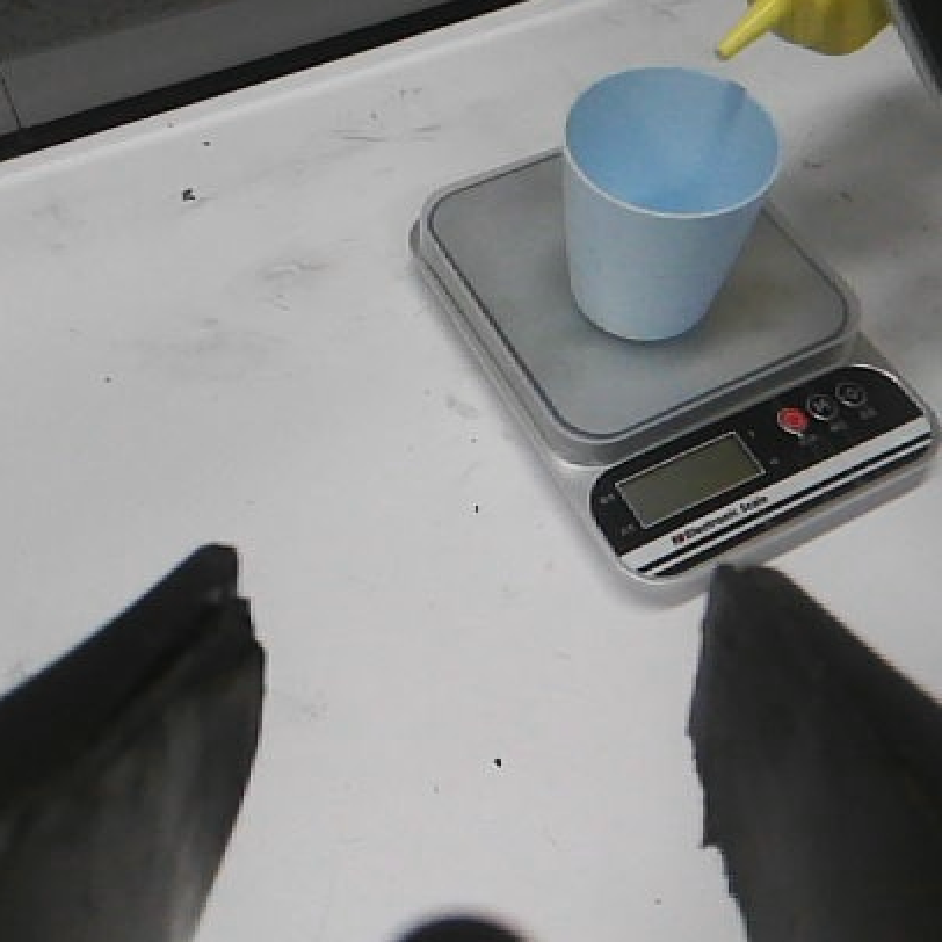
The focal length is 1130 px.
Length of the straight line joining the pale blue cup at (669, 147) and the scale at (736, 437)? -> roughly 11.3cm
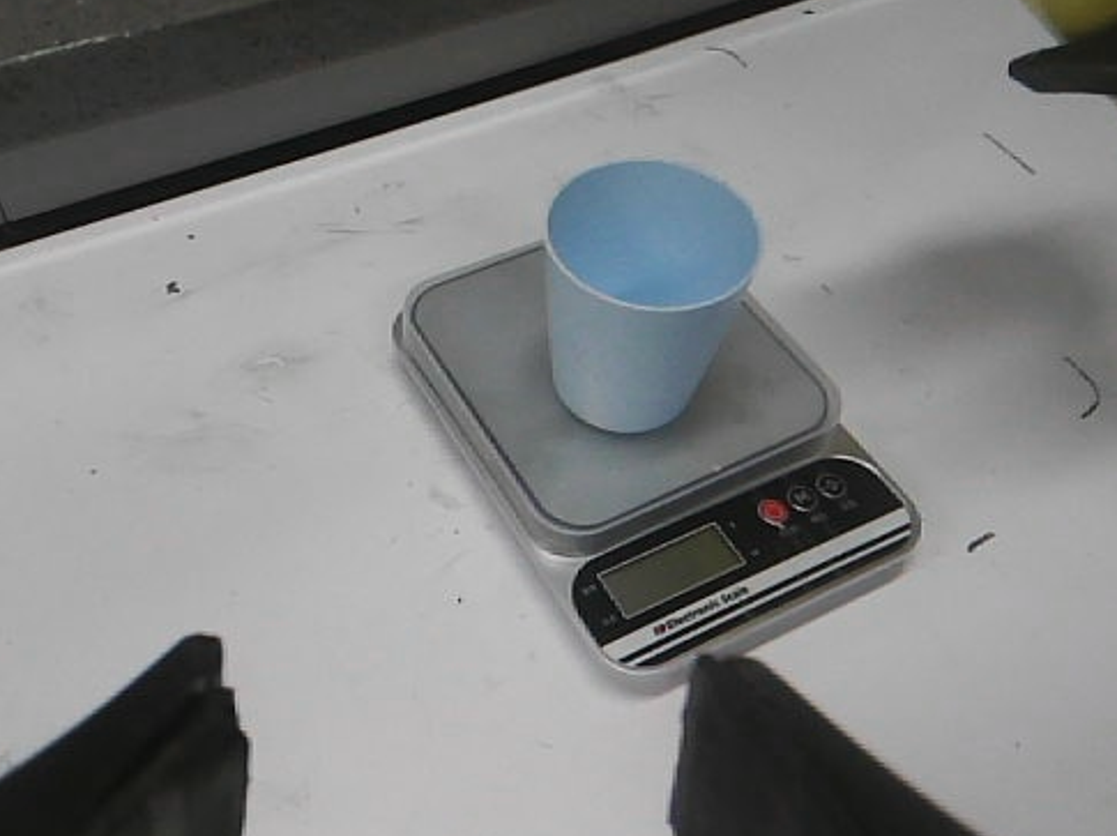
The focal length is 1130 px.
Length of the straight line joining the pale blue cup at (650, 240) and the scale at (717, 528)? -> roughly 11.3cm
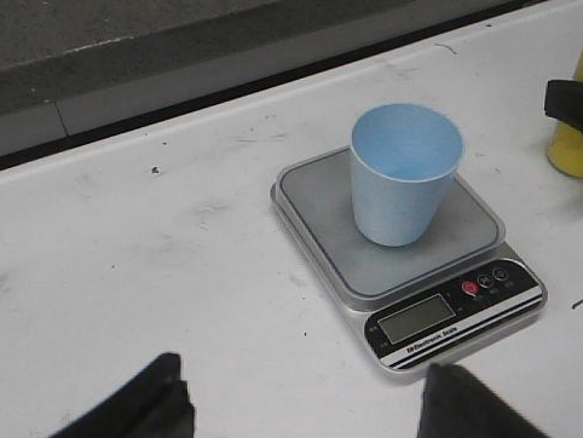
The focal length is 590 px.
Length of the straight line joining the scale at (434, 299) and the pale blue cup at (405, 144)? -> roughly 11.4cm
